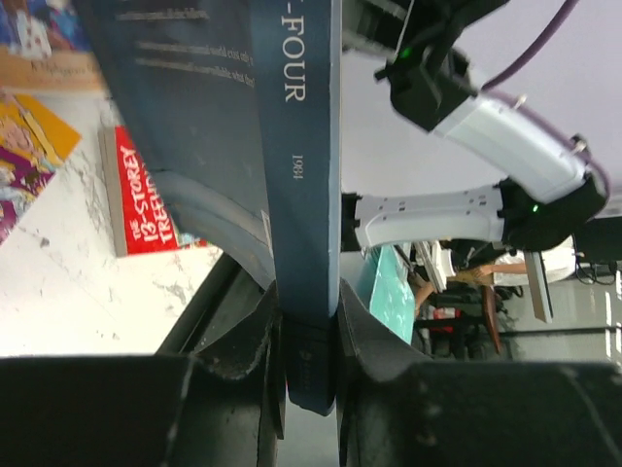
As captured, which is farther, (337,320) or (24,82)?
(24,82)

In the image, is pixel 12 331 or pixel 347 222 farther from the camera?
pixel 347 222

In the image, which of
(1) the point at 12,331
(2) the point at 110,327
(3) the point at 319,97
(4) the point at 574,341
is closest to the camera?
(3) the point at 319,97

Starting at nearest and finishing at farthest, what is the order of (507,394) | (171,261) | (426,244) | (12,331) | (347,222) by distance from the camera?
(507,394) → (12,331) → (171,261) → (347,222) → (426,244)

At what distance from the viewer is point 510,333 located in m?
4.361

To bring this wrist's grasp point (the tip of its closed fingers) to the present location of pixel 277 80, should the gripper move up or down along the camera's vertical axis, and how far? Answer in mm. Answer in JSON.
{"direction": "up", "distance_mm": 50}

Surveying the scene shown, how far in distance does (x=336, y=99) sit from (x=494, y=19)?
701mm

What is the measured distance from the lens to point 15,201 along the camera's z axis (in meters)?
0.293

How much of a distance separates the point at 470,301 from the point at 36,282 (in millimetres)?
4318

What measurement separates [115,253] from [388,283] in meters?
0.744

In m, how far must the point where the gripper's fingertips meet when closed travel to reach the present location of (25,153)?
0.291

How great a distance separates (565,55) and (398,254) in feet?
2.138

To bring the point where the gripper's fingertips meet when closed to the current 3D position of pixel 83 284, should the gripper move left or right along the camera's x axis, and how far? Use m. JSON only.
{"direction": "left", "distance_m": 0.212}

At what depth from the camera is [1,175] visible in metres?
0.288

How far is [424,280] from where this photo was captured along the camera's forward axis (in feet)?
5.484

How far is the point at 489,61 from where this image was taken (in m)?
0.667

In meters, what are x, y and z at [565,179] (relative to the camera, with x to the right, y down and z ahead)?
(0.270, -0.060, 0.409)

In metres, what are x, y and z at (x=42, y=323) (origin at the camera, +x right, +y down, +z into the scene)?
(-0.227, 0.073, 0.311)

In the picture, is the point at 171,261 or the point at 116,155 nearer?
the point at 116,155

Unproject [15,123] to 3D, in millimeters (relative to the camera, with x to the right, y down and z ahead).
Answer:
(-240, -89, 299)

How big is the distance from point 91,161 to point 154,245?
0.335 feet

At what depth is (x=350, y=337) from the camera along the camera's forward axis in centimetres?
8.5

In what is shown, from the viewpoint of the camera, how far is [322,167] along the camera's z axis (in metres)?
0.084

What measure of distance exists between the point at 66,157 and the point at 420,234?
16.50 inches

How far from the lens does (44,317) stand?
31.3cm

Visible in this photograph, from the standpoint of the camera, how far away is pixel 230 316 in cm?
50.7

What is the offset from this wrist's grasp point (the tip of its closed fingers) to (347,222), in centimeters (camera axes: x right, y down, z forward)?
(4.5, -3.6, 39.1)
